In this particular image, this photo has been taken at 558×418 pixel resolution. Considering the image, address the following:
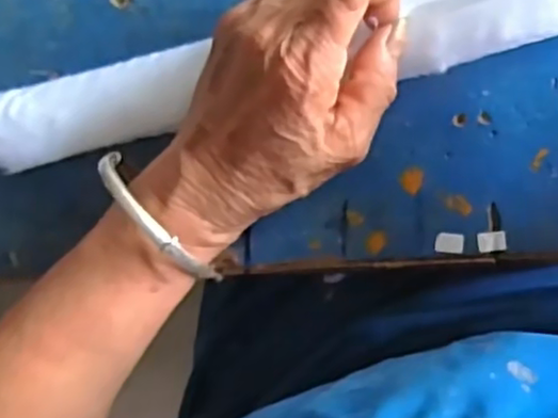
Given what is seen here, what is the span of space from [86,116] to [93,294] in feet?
0.263

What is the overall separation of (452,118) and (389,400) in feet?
0.464

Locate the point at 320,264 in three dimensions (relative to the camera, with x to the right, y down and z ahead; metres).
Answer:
(0.020, 0.025, 0.317)

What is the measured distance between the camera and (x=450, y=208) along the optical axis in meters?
0.300

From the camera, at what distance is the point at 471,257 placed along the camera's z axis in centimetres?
30.0

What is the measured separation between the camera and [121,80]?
0.315 meters

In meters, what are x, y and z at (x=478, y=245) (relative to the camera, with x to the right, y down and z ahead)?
(0.089, 0.016, 0.298)

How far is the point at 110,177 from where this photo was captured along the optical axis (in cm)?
27.7

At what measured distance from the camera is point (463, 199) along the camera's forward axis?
298mm

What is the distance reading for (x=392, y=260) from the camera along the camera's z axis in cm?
30.8

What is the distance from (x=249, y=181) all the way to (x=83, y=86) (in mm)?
98

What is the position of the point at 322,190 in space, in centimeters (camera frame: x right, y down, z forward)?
(2.1, -0.9, 31.3)

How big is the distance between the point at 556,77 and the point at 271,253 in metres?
0.151

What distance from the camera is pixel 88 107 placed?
0.316 metres

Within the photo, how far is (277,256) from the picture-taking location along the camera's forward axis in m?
0.320

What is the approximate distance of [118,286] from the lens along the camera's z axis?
0.290 m
